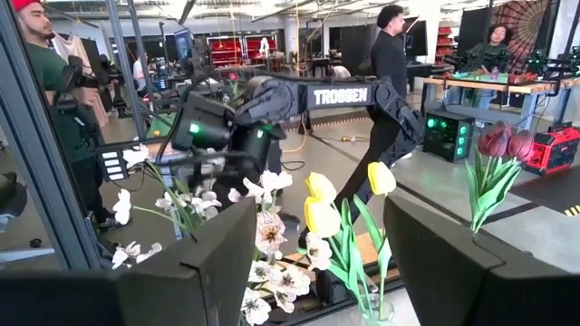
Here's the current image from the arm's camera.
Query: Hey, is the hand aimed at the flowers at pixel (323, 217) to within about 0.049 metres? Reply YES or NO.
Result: NO
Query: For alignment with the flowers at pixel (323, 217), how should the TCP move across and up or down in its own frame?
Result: right 2.5 centimetres / down 10.8 centimetres
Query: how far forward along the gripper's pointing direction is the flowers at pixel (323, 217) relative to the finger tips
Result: 17.1 centimetres
